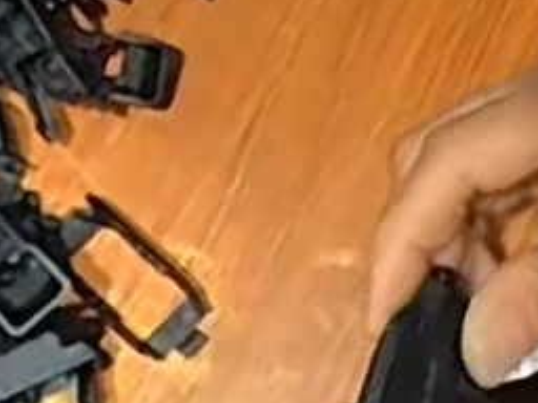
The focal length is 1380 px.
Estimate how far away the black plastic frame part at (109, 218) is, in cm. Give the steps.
Endpoints: (60, 217), (201, 350)
True span ≈ 5.4 cm
Apparent span = √((201 - 60)² + (350 - 217)²) = 194 px
Distance from the camera = focal length × true span / apparent span = 1380 × 5.4 / 194 = 38.4 cm
